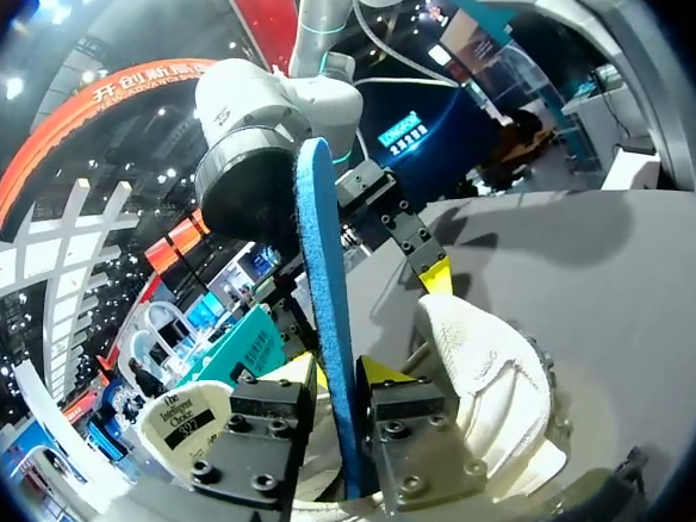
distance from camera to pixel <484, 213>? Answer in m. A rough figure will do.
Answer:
From where the picture was taken, pixel <484, 213> is about 0.4 m away.
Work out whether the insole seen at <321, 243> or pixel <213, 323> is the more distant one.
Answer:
Of the insole seen at <321, 243> and pixel <213, 323>, the more remote from the camera is pixel <213, 323>.
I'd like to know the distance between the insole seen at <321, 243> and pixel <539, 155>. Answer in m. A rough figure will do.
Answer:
As the crow flies, the insole seen at <321, 243> to pixel <539, 155> is 3.6 m.
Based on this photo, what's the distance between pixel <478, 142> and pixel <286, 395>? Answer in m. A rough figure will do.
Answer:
A straight line from pixel <478, 142> to pixel <286, 395> would be 3.1 m long.
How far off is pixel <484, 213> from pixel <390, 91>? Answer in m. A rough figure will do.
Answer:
The 3D distance between pixel <390, 91> and pixel <484, 213> comes to 2.2 m.
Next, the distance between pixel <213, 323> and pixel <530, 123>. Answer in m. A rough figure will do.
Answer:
A straight line from pixel <213, 323> to pixel <530, 123> would be 7.6 m long.
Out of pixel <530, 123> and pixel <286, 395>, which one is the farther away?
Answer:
Of the two, pixel <530, 123> and pixel <286, 395>, the farther is pixel <530, 123>.
